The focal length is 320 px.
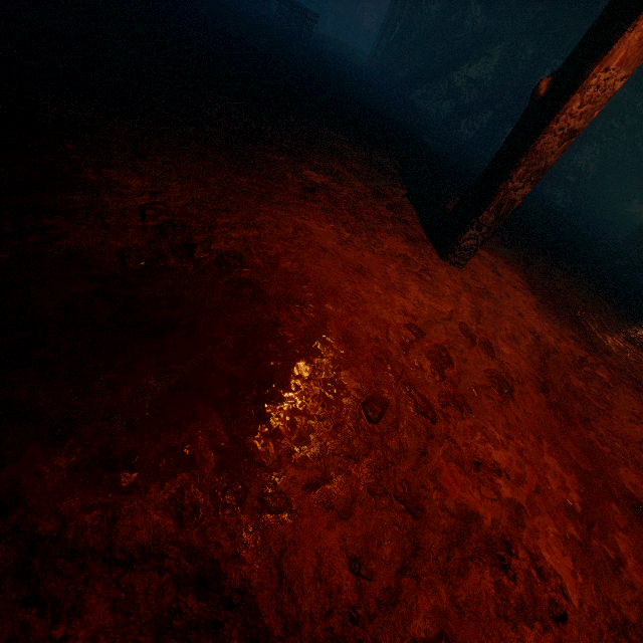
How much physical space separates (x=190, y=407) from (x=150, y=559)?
17.5 inches

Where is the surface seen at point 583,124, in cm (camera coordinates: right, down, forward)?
(179, -135, 220)

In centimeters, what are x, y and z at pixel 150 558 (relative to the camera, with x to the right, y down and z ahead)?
(-46, 64, 87)

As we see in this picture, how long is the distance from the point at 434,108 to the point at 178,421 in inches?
436

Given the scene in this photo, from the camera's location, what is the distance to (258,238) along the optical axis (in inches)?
75.4

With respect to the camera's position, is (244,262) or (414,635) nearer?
(414,635)

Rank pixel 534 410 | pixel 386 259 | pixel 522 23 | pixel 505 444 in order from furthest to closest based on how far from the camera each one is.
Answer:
1. pixel 522 23
2. pixel 386 259
3. pixel 534 410
4. pixel 505 444

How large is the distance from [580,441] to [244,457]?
2.08 m

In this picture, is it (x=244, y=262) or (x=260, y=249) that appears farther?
(x=260, y=249)

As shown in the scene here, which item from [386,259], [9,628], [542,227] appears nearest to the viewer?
[9,628]

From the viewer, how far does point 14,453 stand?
0.89m

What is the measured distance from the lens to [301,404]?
52.5 inches

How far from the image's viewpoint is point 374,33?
18.1 meters

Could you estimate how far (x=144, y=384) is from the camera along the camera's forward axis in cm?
115

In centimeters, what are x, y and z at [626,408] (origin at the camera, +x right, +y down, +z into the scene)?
(228, 65, 241)

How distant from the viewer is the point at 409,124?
768 centimetres

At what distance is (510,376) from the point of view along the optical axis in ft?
7.05

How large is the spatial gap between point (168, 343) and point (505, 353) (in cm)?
221

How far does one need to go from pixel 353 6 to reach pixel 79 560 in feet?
77.3

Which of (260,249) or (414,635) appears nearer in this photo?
(414,635)

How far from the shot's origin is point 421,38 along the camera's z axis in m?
10.2

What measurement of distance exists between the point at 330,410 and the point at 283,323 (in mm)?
456

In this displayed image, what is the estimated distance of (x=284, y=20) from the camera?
348 inches
